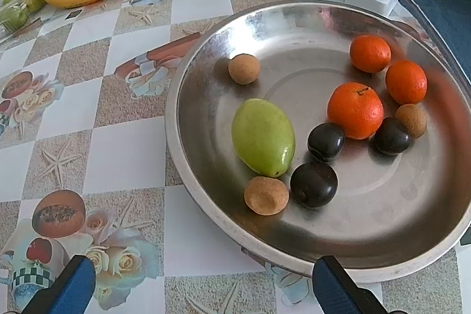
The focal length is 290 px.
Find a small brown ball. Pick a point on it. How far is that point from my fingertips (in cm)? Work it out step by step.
Where the fingertips would meet: pixel (204, 259), depth ≈ 12.9 cm
Small brown ball: pixel (265, 194), depth ≈ 16.4 cm
Forward = object depth − fingertip depth = 16.4 − 12.9 = 3.5 cm
Right of the fingertips ≈ 3.5 cm
Down from the fingertips ≈ -2.8 cm
Straight-line distance = √(forward² + right² + down²) = √(3.5² + 3.5² + (-2.8)²) = 5.7 cm
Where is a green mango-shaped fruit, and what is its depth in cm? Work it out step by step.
Position in the image: (262, 129)
Opposite edges: (250, 168), (276, 105)
Apparent size = √((276 − 250)² + (168 − 105)²) = 68 px
Actual size ≈ 4.2 cm
Depth = focal length × actual size / apparent size = 290 × 4.2 / 68 = 17.9 cm
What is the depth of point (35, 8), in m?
0.375
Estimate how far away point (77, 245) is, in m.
0.193
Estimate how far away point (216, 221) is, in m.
0.150
